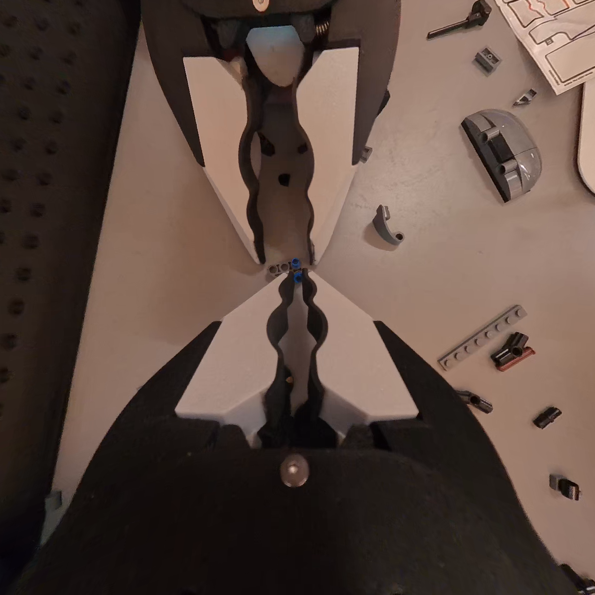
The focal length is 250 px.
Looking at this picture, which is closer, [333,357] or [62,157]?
[333,357]

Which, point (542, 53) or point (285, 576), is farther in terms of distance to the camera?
point (542, 53)

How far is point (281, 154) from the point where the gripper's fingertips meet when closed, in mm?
95

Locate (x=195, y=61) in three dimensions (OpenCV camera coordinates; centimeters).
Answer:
(-4.2, -9.6, 10.2)

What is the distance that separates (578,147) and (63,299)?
1.191 feet

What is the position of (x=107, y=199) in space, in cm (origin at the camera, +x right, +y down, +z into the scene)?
(-14.2, -7.3, 18.6)

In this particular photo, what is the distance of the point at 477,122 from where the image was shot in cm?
16.7

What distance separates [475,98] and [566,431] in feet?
0.761

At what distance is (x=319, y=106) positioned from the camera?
0.107 metres

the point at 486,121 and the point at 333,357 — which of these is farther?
the point at 486,121

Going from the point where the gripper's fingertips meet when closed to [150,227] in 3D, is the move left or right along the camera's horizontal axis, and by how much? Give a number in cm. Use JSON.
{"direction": "left", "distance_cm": 10.8}

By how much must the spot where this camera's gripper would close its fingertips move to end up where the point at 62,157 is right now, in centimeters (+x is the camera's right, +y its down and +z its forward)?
(-15.9, -8.0, 1.6)

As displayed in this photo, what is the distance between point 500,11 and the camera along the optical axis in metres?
0.181

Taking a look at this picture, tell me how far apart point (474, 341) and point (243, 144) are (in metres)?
0.181

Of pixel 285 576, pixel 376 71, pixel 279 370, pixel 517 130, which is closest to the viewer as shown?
pixel 285 576

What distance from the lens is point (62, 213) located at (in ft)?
0.548

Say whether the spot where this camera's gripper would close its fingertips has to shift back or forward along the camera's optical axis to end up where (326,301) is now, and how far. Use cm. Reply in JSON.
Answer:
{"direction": "back", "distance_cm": 4.7}

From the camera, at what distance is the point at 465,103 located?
17.7cm

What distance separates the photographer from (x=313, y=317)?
10.6 centimetres

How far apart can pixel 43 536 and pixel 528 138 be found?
0.423m

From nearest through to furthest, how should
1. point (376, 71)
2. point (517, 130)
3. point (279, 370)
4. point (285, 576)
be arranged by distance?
point (285, 576) → point (279, 370) → point (376, 71) → point (517, 130)

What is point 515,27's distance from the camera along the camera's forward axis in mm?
178

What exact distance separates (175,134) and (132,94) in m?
0.048

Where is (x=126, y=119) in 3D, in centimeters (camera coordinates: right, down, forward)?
(-12.9, -13.5, 18.9)

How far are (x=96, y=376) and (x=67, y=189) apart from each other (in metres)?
0.130

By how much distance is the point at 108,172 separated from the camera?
7.30 inches

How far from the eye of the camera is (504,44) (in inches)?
7.04
